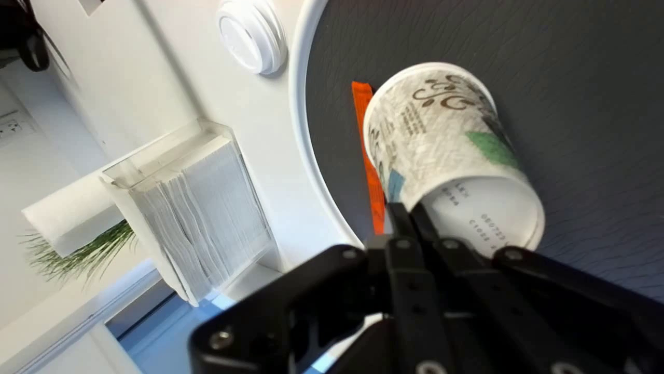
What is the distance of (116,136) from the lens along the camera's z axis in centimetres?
108.1

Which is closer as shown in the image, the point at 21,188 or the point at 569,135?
the point at 569,135

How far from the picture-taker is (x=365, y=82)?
1.139 ft

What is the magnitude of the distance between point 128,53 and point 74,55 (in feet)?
1.08

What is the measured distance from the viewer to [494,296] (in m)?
0.09

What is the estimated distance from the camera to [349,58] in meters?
0.34

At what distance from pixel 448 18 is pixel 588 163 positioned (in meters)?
0.14

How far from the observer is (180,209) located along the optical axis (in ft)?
1.93

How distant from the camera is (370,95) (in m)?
0.34

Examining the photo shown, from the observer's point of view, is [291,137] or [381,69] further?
[291,137]

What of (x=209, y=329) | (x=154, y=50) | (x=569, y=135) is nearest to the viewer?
(x=209, y=329)

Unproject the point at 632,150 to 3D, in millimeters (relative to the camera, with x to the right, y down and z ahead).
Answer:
(186, -24, 239)

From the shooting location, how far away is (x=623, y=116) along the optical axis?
0.23m

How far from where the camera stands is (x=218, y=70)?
535 mm

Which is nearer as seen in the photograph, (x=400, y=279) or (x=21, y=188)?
(x=400, y=279)

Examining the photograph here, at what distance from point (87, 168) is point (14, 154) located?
196 millimetres

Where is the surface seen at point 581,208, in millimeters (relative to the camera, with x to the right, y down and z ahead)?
(182, 14, 282)

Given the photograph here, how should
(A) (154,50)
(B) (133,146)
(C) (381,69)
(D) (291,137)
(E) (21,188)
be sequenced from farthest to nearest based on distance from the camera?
1. (E) (21,188)
2. (B) (133,146)
3. (A) (154,50)
4. (D) (291,137)
5. (C) (381,69)

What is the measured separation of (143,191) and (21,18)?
0.83 m

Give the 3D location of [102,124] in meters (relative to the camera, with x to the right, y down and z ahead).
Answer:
(-0.678, -0.188, 1.111)

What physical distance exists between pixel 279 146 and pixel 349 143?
0.16 m

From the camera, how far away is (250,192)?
26.99 inches

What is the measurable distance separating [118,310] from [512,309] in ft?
4.10
